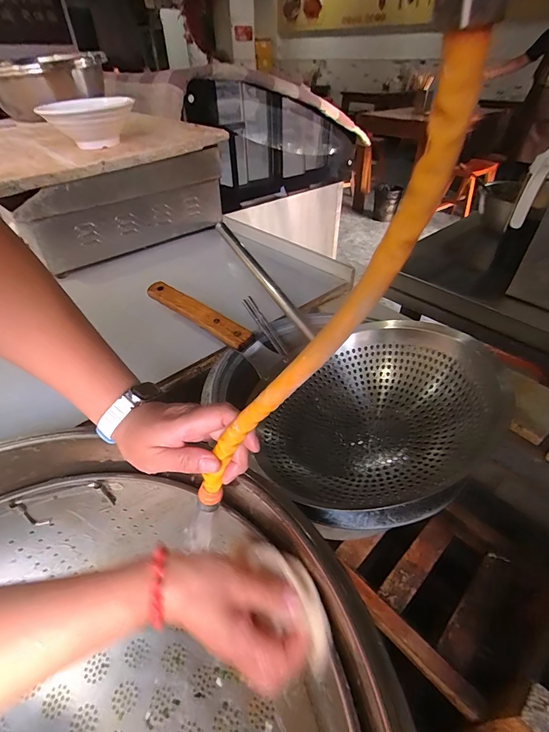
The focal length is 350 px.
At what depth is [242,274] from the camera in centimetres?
80.9

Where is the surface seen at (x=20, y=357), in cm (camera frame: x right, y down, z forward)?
(-22.5, -0.8, 31.5)

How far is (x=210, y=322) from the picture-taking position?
1.839 ft

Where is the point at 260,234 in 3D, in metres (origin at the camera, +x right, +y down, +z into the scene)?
(-0.037, -0.343, 0.927)

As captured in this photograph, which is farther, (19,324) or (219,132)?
(219,132)

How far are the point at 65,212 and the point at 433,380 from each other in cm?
75.0

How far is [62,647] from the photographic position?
248 mm

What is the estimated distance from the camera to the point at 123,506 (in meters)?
0.44

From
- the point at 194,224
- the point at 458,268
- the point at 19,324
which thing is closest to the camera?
the point at 19,324

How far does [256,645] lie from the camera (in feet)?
0.89

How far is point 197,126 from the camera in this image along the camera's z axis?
2.883 feet

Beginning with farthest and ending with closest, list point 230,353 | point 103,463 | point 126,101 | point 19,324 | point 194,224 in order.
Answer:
point 194,224
point 126,101
point 230,353
point 103,463
point 19,324

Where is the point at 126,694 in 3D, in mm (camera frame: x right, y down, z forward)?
(-197, 436, 471)

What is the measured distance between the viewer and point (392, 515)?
354 millimetres

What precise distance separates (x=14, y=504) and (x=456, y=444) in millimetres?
487

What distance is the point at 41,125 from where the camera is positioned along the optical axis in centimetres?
102.8

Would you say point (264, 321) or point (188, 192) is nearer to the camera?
point (264, 321)

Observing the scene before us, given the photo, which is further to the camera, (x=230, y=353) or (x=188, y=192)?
(x=188, y=192)

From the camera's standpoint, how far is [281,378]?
0.24 m

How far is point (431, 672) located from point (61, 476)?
464 millimetres

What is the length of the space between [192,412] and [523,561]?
1.575 ft

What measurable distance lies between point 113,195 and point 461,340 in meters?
0.73

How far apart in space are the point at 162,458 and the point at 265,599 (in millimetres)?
142
